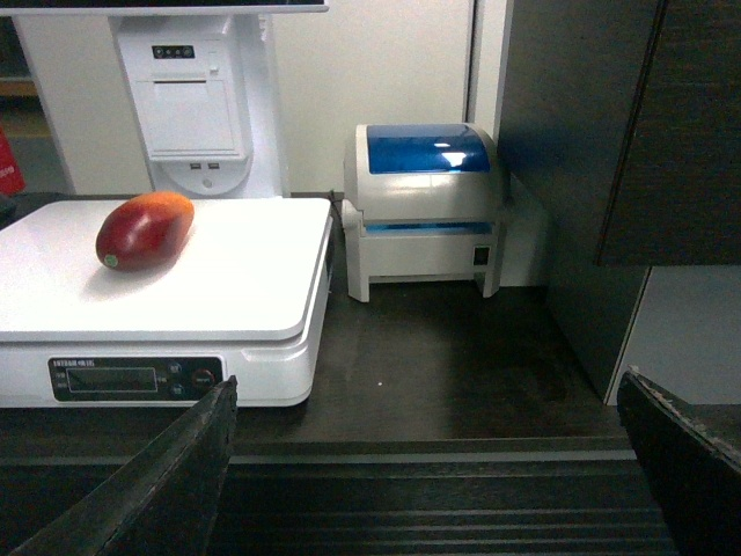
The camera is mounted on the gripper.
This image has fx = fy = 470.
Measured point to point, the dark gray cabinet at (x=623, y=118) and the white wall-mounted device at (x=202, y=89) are 48 cm apart.
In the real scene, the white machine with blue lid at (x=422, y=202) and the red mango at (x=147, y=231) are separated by 26 cm, point to point.
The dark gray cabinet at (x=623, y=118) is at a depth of 24 cm.
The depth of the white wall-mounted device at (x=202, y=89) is 55 cm.
